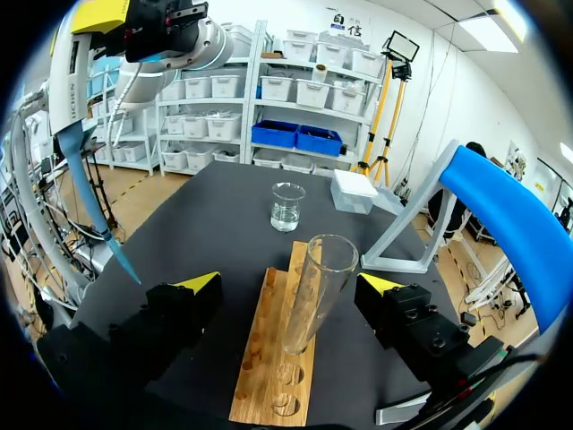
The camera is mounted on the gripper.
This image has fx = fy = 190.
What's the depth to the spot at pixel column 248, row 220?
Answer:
About 1.3 ft.
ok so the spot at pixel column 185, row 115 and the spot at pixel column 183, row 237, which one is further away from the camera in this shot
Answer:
The spot at pixel column 185, row 115.
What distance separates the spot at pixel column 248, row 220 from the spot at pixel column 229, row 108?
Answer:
About 6.9 ft.
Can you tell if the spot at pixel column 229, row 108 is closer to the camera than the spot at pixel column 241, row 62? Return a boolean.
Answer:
False
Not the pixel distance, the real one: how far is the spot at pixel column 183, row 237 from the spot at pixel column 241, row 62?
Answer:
About 5.7 ft.
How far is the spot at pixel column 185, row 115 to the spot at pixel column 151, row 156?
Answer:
About 2.6 ft.
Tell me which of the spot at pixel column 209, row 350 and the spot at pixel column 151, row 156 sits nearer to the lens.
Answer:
The spot at pixel column 209, row 350.
